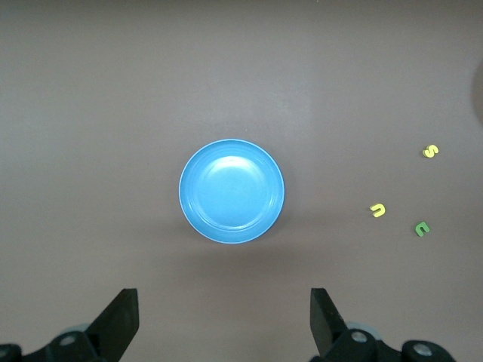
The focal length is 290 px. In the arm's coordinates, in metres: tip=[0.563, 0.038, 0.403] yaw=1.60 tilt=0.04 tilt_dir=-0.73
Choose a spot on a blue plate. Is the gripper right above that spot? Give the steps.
Blue plate: pixel (232, 190)
Going straight down, the gripper lands at: (244, 192)
Gap right in the picture ≈ -0.024 m
Gap up in the picture ≈ 0.004 m
Picture right, in the arm's axes = (cos(yaw), sin(yaw)) = (cos(1.60), sin(1.60)) = (-0.029, 1.000)
Picture up, in the arm's axes = (-sin(yaw), cos(yaw)) = (-1.000, -0.029)
Move = gap right · picture right + gap up · picture up = -0.024 · (-0.029, 1.000) + 0.004 · (-1.000, -0.029) = (-0.003, -0.024) m
Target = tip + move = (0.563, 0.038) + (-0.003, -0.024) = (0.560, 0.014) m
Distance to move = √((-0.003)² + (-0.024)²) = 0.024 m
Lined up (within 0.02 m)? 0.024 ≥ 0.02, so no
